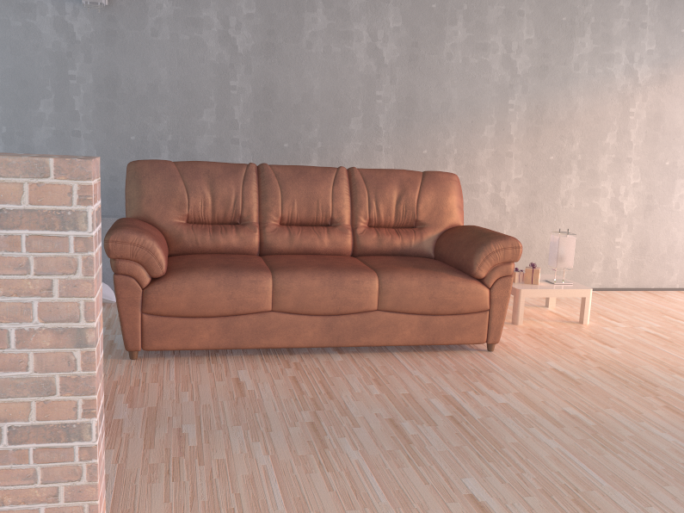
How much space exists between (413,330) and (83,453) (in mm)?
2418

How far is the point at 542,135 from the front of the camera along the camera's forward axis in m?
5.94

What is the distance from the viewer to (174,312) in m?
3.80

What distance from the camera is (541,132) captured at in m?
5.94

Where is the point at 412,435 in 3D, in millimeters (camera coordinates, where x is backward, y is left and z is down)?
(-2977, -278, 704)

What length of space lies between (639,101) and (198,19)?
3.47 metres

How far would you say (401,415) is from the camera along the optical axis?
10.5 feet

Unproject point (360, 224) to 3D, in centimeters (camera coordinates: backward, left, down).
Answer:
(-465, -11, -20)

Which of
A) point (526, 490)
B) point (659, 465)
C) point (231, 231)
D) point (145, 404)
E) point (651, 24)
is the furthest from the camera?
point (651, 24)

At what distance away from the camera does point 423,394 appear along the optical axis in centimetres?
347

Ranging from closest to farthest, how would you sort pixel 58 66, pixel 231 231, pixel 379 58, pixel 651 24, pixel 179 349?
pixel 179 349, pixel 231 231, pixel 58 66, pixel 379 58, pixel 651 24

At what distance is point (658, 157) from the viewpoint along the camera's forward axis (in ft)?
20.3

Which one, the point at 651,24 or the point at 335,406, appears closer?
the point at 335,406

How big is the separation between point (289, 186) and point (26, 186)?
2.83 m

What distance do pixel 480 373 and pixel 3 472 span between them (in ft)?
8.14

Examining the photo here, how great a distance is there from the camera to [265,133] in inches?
216

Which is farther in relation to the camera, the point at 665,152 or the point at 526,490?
the point at 665,152

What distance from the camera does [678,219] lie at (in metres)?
6.32

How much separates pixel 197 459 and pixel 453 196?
2.68m

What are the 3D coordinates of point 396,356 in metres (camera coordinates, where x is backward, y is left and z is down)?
(-4.07, -0.29, 0.54)

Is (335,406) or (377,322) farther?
(377,322)

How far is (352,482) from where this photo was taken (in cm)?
254

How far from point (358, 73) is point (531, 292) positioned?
2022 millimetres
